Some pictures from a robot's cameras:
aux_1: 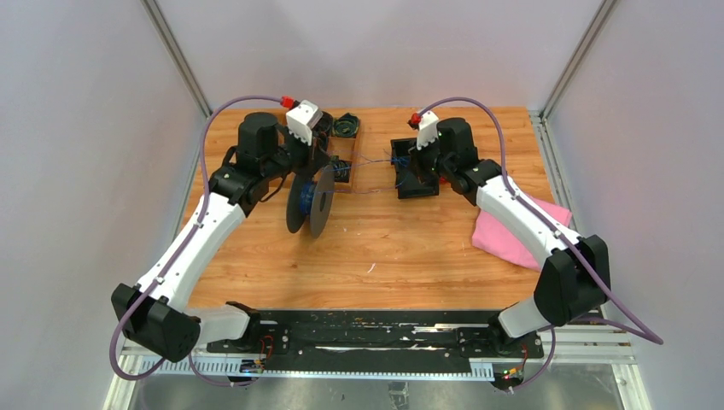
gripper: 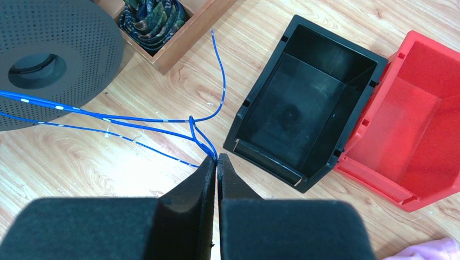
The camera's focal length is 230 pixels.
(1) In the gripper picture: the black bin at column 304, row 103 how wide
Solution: 0.115 m
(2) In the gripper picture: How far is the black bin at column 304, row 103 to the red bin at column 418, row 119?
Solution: 0.162 m
